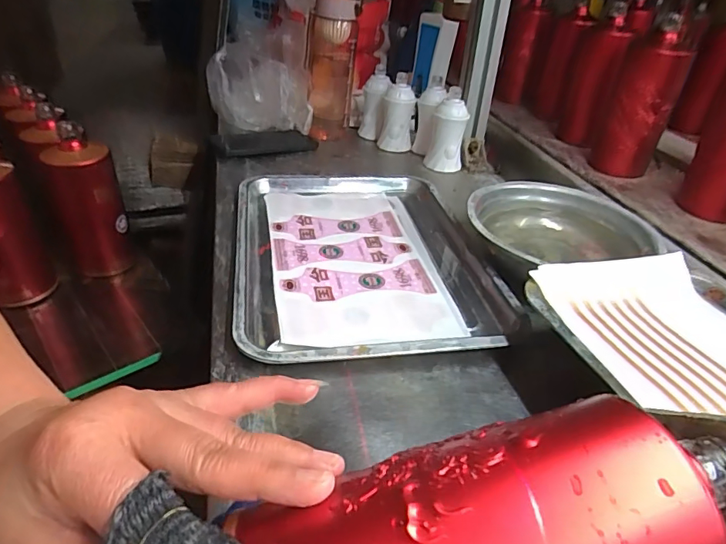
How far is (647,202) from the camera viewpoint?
0.65m

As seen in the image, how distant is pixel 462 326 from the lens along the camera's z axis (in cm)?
44.5

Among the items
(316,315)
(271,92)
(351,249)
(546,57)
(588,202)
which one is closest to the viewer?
(316,315)

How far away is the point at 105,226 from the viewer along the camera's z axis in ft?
2.17

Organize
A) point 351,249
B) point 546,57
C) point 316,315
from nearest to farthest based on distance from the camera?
point 316,315, point 351,249, point 546,57

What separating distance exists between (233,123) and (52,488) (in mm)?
789

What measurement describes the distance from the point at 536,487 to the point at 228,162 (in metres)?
0.65

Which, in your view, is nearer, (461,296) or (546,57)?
(461,296)

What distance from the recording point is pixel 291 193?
0.65 metres

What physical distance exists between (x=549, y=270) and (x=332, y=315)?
7.59 inches

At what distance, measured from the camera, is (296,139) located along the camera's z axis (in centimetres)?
81.0

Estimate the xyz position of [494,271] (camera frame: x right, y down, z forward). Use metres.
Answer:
(0.134, 0.000, 0.490)

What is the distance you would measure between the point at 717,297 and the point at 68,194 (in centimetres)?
74.4

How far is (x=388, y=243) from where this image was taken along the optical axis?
556 mm

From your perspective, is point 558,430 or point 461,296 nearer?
point 558,430

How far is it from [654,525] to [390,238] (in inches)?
16.75

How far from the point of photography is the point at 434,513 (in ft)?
0.55

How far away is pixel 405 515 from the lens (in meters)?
0.17

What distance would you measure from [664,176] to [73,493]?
0.84 metres

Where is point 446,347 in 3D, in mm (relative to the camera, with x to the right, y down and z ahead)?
(68, 61, 390)

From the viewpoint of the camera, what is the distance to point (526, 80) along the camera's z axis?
101.0cm

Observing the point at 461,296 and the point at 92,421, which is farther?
the point at 461,296

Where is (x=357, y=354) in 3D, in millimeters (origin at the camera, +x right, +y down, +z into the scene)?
(-4, 65, 376)
